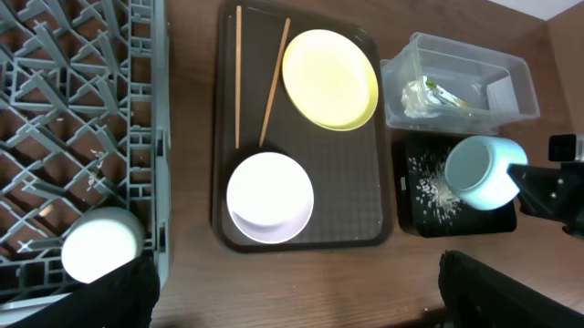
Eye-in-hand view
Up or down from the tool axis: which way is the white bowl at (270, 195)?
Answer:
Down.
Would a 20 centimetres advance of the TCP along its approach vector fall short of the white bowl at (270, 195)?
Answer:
Yep.
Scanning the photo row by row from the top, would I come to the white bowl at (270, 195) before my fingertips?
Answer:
Yep.
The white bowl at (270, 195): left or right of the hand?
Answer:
Left.
